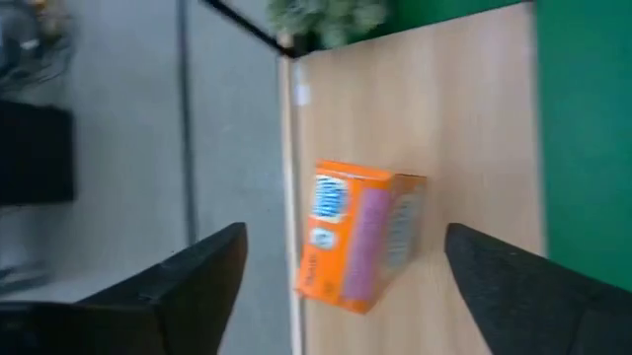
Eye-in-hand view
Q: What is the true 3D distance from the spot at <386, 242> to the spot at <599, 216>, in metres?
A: 0.20 m
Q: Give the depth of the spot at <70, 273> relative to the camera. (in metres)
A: 1.97 m
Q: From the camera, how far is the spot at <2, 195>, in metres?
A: 1.61 m
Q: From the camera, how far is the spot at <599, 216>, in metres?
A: 0.24 m
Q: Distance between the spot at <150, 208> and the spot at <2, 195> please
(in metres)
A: 0.74 m
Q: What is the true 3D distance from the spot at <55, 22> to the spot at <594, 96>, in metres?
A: 2.87 m
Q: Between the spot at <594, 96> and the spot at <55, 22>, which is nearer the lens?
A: The spot at <594, 96>
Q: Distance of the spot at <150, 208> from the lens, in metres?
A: 1.65 m
